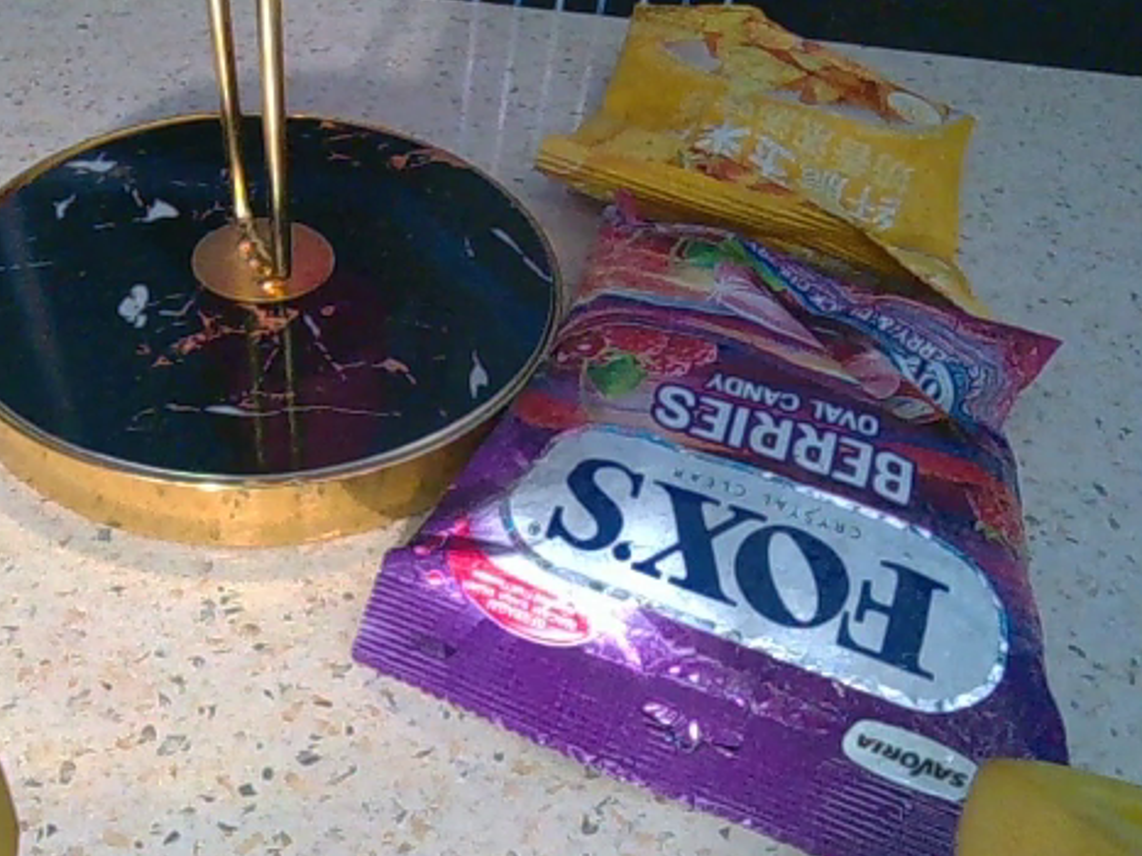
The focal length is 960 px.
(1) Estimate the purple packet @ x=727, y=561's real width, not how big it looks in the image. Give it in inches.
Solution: 4.5 inches
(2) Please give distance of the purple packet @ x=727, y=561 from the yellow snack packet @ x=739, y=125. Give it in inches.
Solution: 7.4 inches
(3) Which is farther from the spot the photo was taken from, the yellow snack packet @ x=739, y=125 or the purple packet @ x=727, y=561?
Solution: the yellow snack packet
